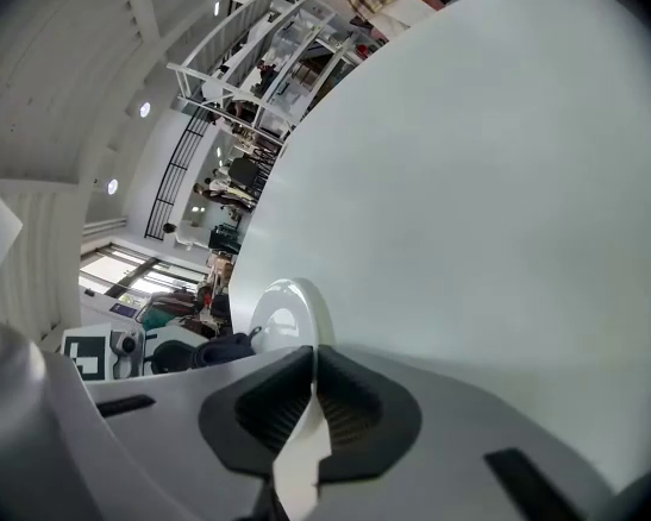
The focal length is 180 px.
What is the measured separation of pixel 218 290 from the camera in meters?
2.50

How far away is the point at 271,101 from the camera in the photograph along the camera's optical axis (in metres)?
1.37

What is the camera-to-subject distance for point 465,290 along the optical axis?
72 millimetres

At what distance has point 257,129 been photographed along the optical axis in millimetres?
1795

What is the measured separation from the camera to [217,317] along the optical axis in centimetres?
222.7

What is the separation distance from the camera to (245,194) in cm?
287.8

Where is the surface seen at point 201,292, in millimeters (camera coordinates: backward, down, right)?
(-2524, 527, -2007)

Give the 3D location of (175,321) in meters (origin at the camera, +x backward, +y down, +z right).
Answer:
(-2.214, 0.987, -2.340)

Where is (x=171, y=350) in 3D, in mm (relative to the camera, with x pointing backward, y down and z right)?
(-154, 106, -176)

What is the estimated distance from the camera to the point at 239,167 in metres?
2.54

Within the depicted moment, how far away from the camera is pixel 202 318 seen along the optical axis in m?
2.39

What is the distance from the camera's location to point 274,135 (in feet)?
6.39
